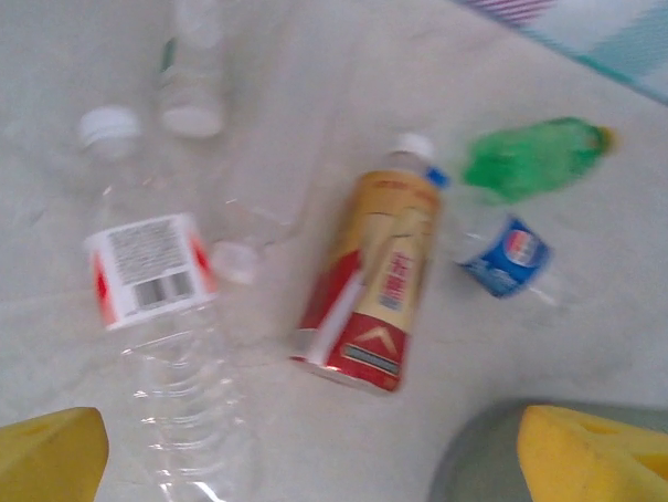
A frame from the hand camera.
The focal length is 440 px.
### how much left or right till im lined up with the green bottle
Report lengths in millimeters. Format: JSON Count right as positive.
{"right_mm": 168}

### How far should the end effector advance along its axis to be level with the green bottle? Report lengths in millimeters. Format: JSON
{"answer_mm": 272}

